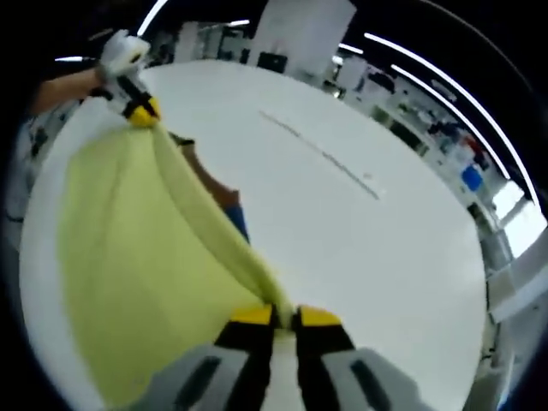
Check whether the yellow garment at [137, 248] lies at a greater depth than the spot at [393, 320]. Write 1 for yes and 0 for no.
0
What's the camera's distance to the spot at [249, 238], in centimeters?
About 15.1 centimeters.
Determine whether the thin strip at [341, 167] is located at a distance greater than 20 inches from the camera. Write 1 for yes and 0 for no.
0
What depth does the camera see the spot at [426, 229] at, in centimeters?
About 25.1 centimeters.
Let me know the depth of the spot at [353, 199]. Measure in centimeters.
About 22.8 centimeters.
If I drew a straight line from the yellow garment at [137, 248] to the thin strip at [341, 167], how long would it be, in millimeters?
About 287 millimeters.
